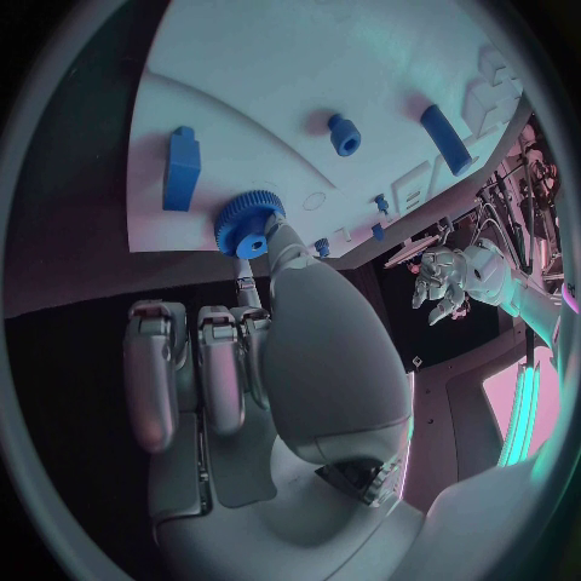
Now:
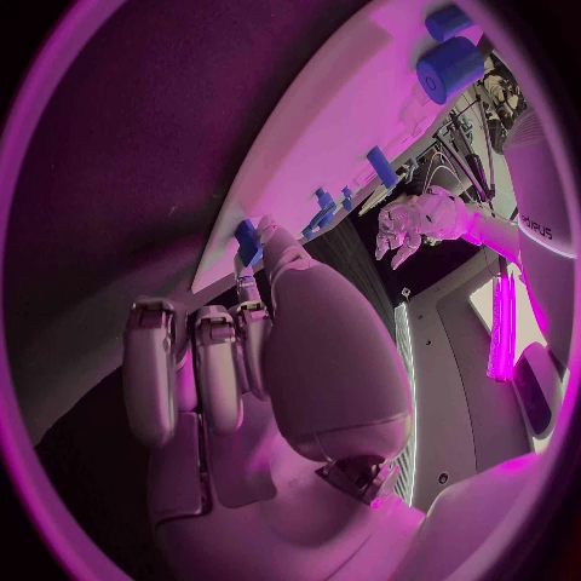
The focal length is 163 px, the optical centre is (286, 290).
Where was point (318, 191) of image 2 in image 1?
[335, 118]
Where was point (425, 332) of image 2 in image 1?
[429, 408]
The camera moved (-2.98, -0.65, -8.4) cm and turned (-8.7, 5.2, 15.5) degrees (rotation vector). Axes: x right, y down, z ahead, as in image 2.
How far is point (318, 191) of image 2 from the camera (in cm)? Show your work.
Same point in image 1: (335, 118)
Lens distortion: too large to triangulate
Depth by eye: about 13.3 cm
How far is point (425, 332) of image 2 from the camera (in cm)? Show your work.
Same point in image 1: (429, 408)
Lens distortion: too large to triangulate
Depth by eye: about 167.0 cm
